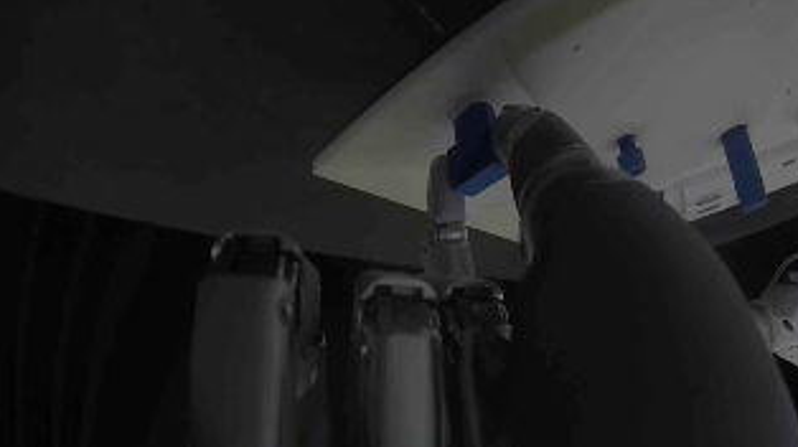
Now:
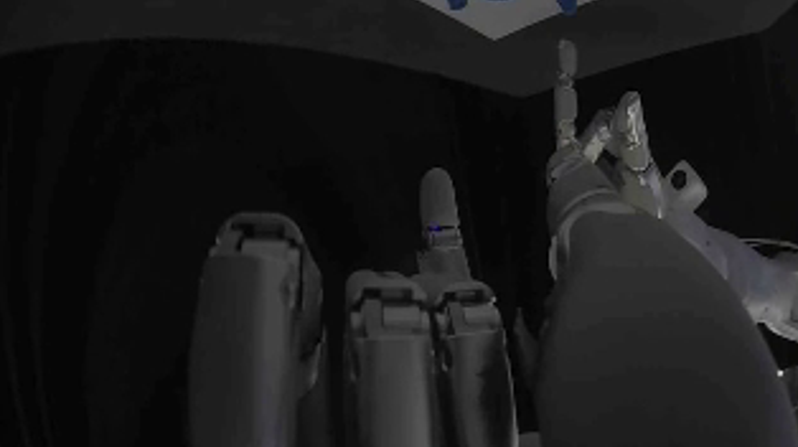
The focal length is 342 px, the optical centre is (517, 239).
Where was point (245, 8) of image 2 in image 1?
[383, 246]
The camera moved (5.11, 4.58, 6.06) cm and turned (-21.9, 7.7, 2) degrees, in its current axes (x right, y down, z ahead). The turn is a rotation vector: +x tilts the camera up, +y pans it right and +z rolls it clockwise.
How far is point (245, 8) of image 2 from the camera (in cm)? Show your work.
Match in image 1: (383, 246)
Lens distortion: too large to triangulate
Depth ≈ 18.3 cm
